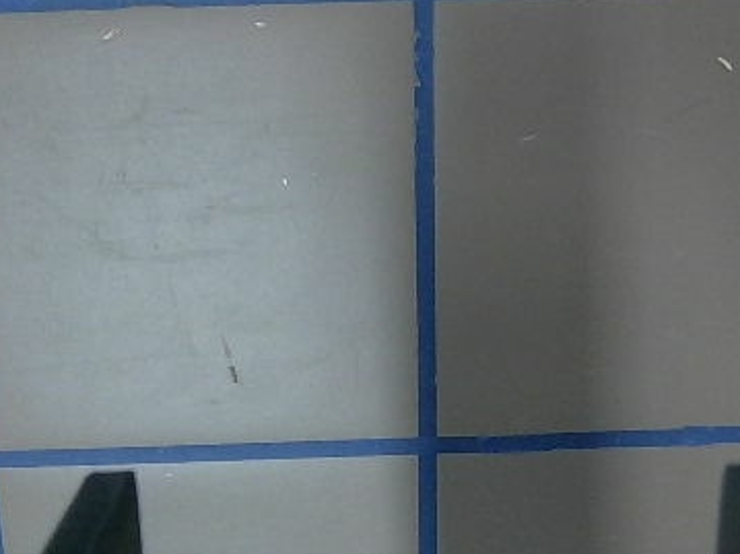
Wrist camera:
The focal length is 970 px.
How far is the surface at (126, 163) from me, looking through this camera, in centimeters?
The depth is 47.9 centimeters.
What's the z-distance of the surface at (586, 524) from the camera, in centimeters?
The surface at (586, 524) sits about 53.6 centimeters away.
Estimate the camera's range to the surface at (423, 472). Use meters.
The surface at (423, 472) sits about 0.526 meters away.
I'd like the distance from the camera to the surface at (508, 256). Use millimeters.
That's 495 millimeters.
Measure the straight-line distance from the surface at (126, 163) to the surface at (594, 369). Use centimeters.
roughly 26.4 centimeters
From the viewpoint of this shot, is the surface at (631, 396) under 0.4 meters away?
no
